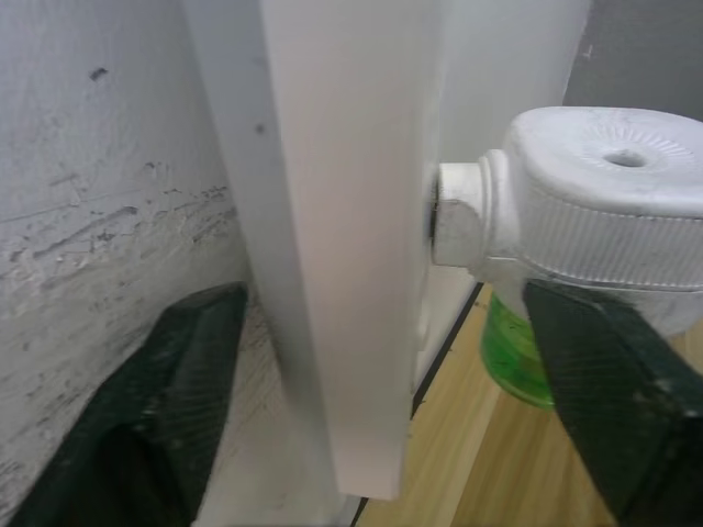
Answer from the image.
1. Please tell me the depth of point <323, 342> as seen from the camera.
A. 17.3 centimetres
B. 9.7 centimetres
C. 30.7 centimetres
B. 9.7 centimetres
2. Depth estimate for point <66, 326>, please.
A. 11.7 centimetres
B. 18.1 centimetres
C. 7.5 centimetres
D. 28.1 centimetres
C. 7.5 centimetres
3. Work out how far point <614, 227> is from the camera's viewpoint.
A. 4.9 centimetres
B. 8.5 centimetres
B. 8.5 centimetres
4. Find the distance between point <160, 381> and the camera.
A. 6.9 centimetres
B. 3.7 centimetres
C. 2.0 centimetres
A. 6.9 centimetres
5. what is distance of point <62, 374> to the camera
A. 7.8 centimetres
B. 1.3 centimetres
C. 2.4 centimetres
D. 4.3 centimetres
A. 7.8 centimetres
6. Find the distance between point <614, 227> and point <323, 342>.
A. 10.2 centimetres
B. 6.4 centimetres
B. 6.4 centimetres
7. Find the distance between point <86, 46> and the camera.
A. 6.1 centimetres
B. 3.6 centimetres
A. 6.1 centimetres
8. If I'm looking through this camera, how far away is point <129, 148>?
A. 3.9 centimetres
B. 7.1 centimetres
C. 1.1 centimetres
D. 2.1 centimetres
B. 7.1 centimetres
